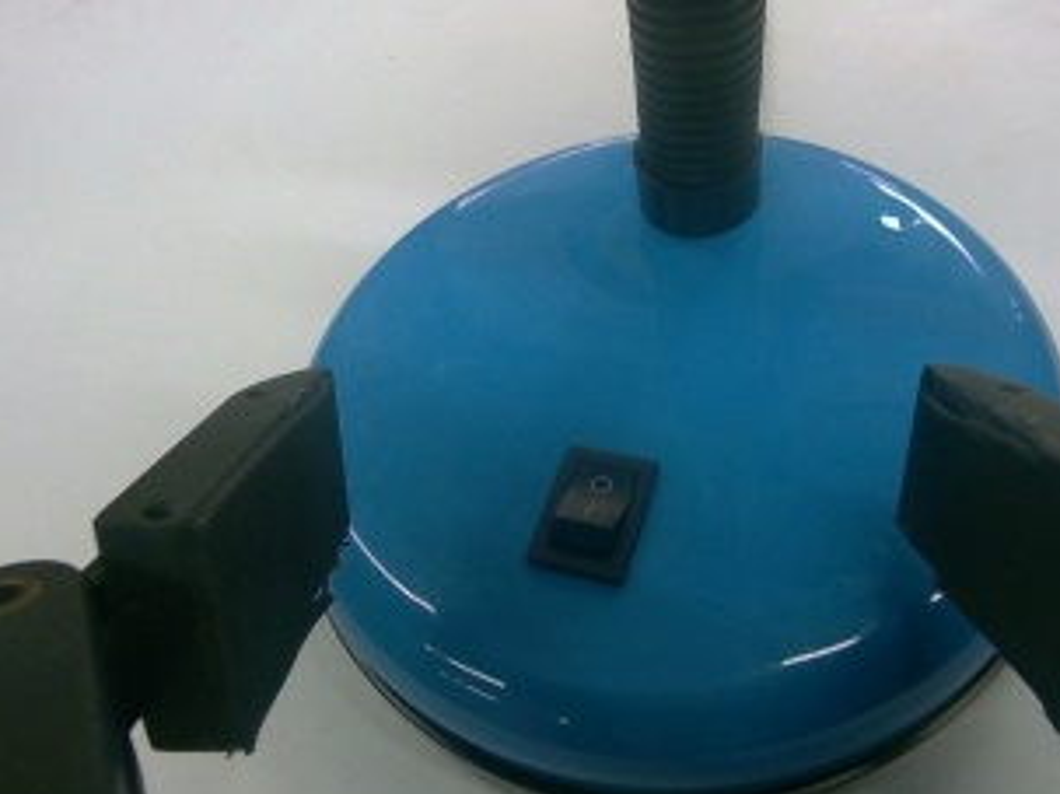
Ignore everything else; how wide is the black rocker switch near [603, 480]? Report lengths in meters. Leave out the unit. 0.014
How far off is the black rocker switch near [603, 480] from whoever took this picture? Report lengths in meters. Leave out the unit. 0.120
